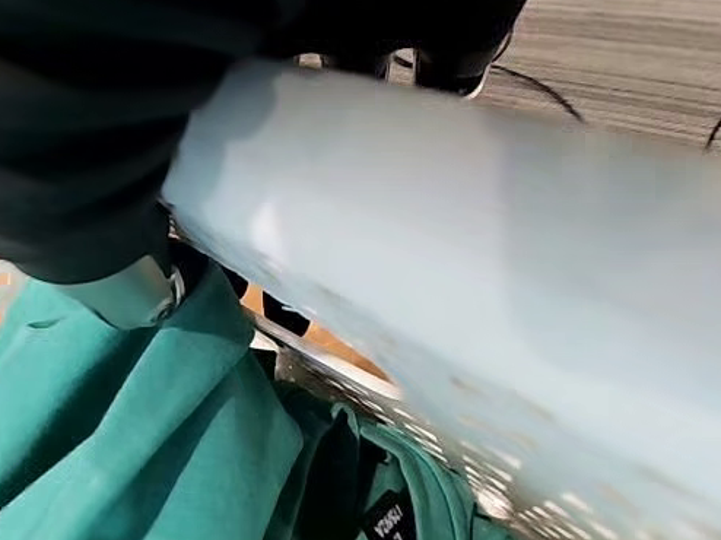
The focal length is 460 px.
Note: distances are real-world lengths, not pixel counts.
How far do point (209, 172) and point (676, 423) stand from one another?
6.1 centimetres

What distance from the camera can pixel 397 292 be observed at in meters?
0.058

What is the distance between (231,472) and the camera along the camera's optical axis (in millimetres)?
95

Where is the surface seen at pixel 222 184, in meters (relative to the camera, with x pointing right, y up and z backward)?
(-0.019, 0.012, -0.061)

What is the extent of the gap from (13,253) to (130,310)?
2.4 cm

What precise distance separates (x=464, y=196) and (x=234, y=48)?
0.034 m

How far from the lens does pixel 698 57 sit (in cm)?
68.9

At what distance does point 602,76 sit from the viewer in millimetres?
715

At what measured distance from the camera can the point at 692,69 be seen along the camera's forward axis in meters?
0.684

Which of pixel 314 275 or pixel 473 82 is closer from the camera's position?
pixel 314 275

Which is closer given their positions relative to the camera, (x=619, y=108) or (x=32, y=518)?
(x=32, y=518)

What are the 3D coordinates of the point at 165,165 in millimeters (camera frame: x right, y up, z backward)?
(-26, 14, -60)

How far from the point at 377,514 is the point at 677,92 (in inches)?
28.88

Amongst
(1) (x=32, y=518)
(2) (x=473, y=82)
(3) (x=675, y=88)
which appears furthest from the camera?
(3) (x=675, y=88)

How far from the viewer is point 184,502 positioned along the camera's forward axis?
9.1cm

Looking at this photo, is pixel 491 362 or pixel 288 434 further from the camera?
pixel 288 434

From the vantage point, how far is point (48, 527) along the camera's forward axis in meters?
0.082

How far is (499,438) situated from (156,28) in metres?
0.078

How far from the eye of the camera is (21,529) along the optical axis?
3.28 inches

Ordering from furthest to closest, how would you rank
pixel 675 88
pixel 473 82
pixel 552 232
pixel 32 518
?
pixel 675 88
pixel 473 82
pixel 32 518
pixel 552 232

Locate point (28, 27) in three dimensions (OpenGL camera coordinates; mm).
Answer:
(-31, 23, -41)

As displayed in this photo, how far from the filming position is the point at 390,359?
0.075 metres
